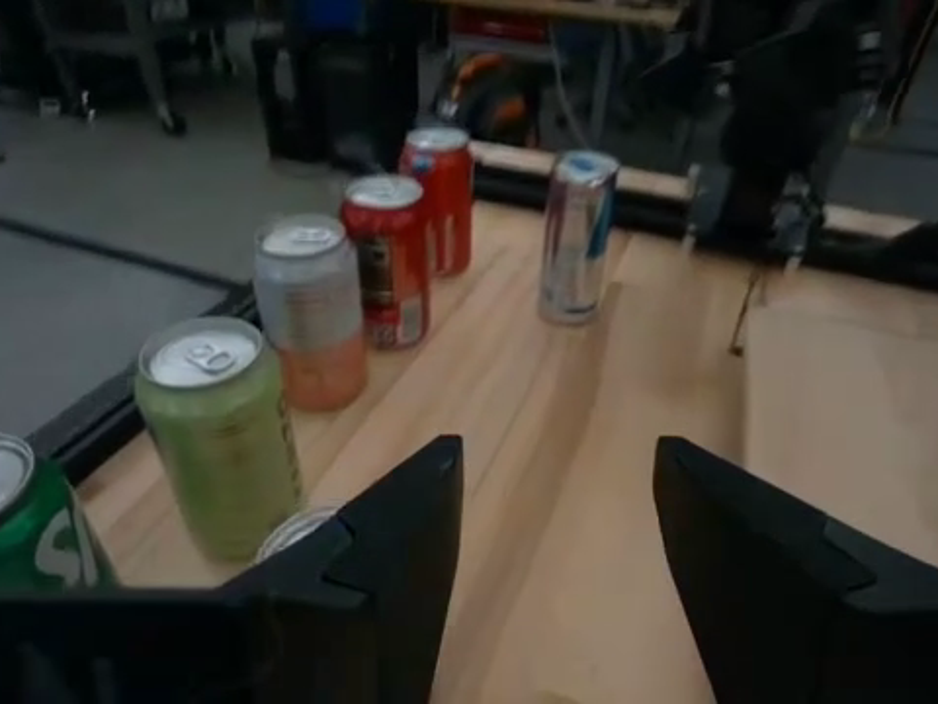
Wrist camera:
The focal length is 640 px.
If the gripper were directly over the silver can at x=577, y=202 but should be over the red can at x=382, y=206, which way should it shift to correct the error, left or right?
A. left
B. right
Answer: A
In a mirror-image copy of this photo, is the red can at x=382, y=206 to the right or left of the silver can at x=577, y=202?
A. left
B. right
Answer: B
